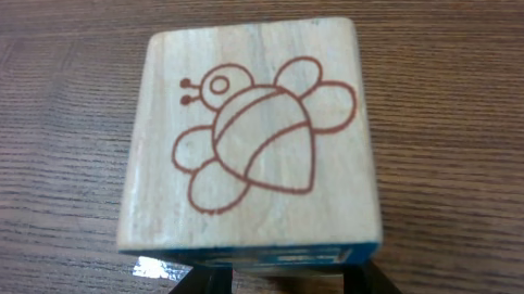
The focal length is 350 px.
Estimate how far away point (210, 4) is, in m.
0.18
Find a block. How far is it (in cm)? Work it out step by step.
Location: (250, 191)
Edges: (129, 155), (369, 138)
Size in pixels = √((369 - 129)² + (155 - 138)²) = 241 px
Real size ≈ 3.3 cm
Distance from the camera = focal length · real size / size in pixels = 350 · 3.3 / 241 = 4.8 cm
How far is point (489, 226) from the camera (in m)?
0.12
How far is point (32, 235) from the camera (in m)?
0.14
